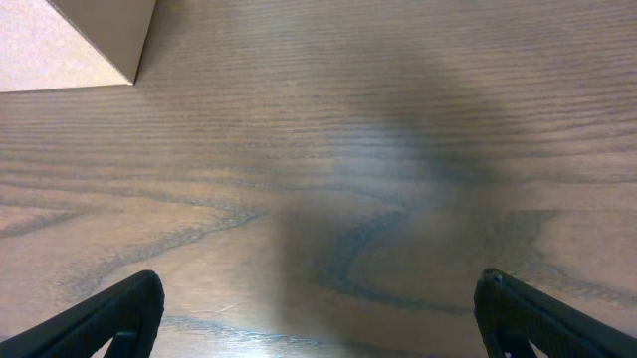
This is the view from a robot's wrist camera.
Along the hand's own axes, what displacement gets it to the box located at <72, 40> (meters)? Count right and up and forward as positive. (-0.145, 0.067, 0.133)
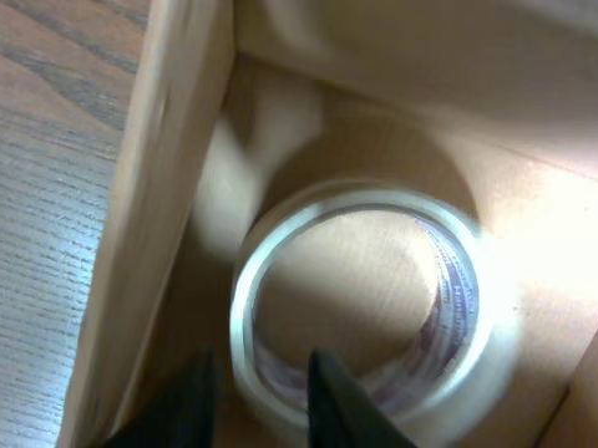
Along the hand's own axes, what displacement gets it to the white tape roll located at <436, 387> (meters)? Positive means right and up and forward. (0.068, -0.049, 0.038)
